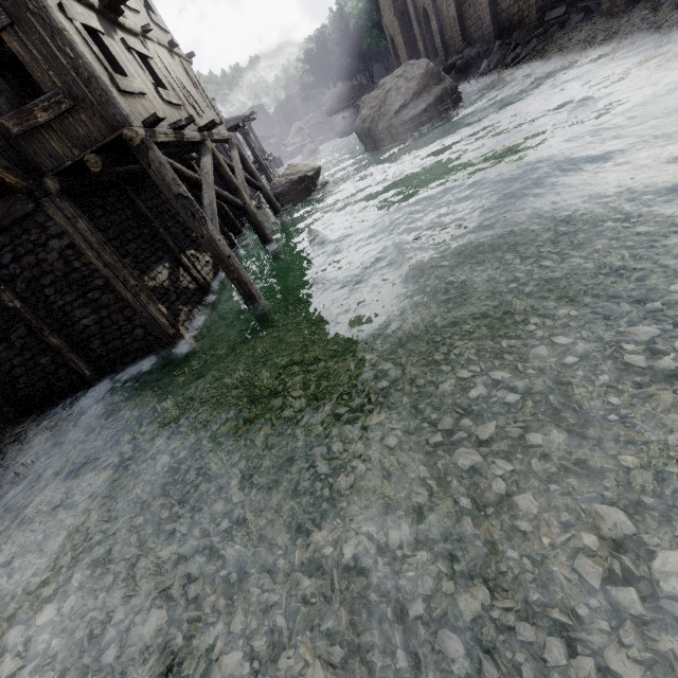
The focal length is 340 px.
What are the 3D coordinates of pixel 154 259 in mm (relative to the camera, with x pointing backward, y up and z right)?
(-9180, 2166, -5006)

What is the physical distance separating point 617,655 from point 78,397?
36.2 feet

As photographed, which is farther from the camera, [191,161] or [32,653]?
[191,161]

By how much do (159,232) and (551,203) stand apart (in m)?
10.1

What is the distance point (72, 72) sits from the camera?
6.19 m

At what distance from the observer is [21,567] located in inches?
194

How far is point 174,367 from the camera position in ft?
28.0

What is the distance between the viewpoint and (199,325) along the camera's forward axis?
9773 millimetres

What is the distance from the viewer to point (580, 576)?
2.47 metres

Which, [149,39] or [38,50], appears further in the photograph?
[149,39]

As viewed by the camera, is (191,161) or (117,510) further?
(191,161)

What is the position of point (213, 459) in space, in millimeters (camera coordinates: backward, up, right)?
(-5047, -1790, -1869)

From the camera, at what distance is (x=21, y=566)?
4.93 metres

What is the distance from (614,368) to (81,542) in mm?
7220

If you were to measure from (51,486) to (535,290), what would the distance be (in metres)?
9.12

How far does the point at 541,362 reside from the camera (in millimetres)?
4039

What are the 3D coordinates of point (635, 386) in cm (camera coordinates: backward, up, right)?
(-339, -47, 296)

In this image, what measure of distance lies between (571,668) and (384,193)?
14.3 m

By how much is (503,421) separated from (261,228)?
10825 millimetres

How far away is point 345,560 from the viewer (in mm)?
3215

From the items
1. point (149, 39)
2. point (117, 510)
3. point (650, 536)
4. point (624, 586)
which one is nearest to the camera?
point (624, 586)

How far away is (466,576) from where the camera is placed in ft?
9.05

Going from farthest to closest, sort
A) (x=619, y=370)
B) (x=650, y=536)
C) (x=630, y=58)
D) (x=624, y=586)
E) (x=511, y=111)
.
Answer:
1. (x=511, y=111)
2. (x=630, y=58)
3. (x=619, y=370)
4. (x=650, y=536)
5. (x=624, y=586)
